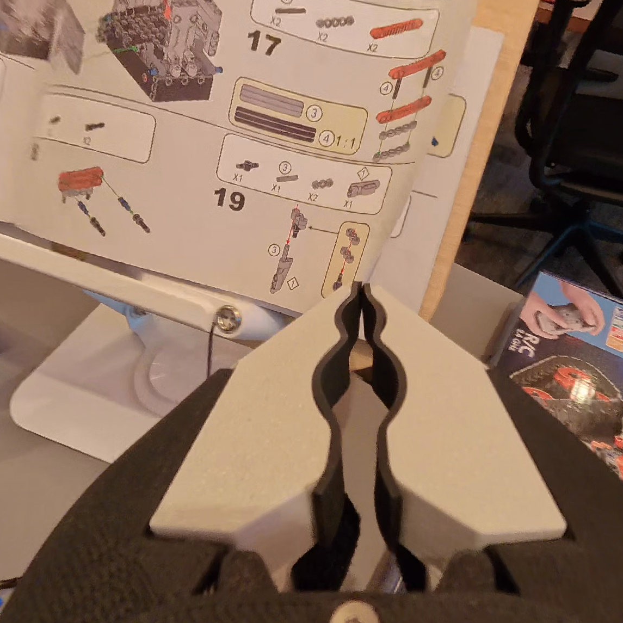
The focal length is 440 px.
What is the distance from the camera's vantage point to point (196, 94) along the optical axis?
0.625 ft

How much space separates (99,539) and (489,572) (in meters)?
0.054

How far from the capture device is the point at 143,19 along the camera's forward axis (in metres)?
0.196

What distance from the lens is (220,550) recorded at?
0.203 feet

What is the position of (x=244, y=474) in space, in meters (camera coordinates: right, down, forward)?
(-0.010, 0.027, 0.072)

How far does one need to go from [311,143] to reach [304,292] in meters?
0.059

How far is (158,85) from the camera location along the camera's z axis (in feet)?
0.639

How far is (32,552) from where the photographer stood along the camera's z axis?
0.953ft

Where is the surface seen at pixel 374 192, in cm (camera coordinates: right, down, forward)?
(2.6, -4.6, 17.3)

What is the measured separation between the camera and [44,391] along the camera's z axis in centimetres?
36.3

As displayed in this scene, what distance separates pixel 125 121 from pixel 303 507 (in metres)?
0.187

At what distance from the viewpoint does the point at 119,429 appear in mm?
339

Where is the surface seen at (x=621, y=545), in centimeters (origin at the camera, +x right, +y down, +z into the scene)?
(4.4, 3.3, 5.6)

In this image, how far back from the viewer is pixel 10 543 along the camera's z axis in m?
0.295

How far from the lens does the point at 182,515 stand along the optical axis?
0.067 m
